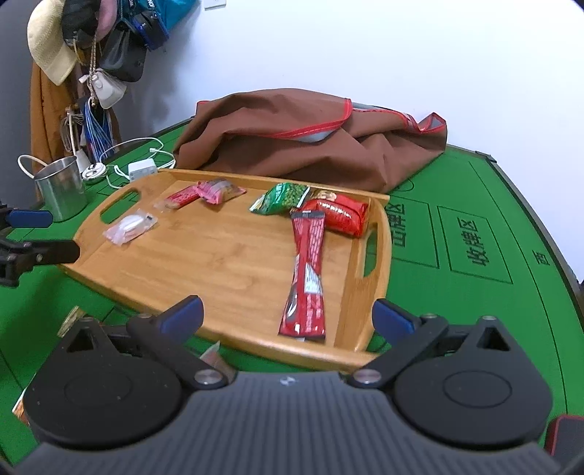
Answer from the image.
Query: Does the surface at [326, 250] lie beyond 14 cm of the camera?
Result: Yes
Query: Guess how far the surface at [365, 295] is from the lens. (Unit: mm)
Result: 212 mm
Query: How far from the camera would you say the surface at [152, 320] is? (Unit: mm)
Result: 93 mm
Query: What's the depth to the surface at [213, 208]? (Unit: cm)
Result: 35.7 cm
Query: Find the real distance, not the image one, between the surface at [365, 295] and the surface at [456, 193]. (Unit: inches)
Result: 14.2 in
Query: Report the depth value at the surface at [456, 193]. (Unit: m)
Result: 0.437 m
